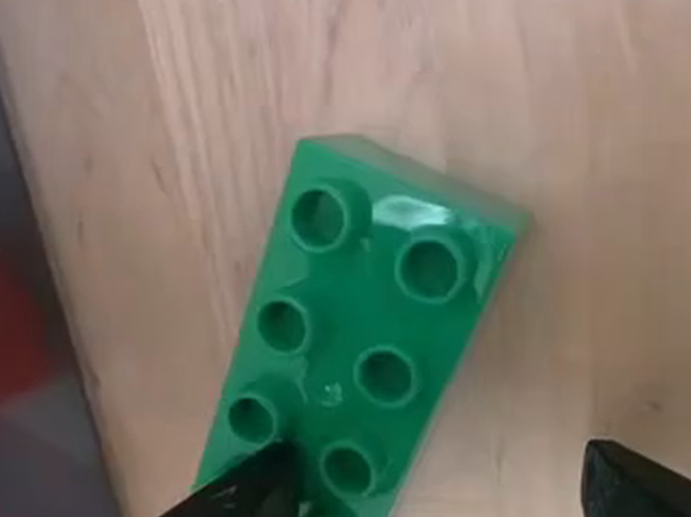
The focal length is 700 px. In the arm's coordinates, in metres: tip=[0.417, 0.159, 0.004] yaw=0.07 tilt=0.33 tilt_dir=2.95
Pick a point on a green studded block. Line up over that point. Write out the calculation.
Green studded block: at (360, 356)
Going straight down, the gripper lands at: (452, 473)
Error right in the image ~ -0.010 m
Error up in the image ~ 0.023 m
Image right, in the arm's axes = (cos(yaw), sin(yaw)) = (cos(0.07), sin(0.07)) = (0.998, 0.070)
Image up, in the arm's axes = (-sin(yaw), cos(yaw)) = (-0.070, 0.998)
Move = error right * image right + error up * image up = -0.010 * (0.998, 0.070) + 0.023 * (-0.070, 0.998) = (-0.012, 0.022) m
New position = tip + move = (0.417, 0.159) + (-0.012, 0.022) = (0.405, 0.181) m
Distance to move = sqrt((-0.012)**2 + 0.022**2) = 0.025 m
Already lined up (within 0.02 m)? 0.025 >= 0.02, so no
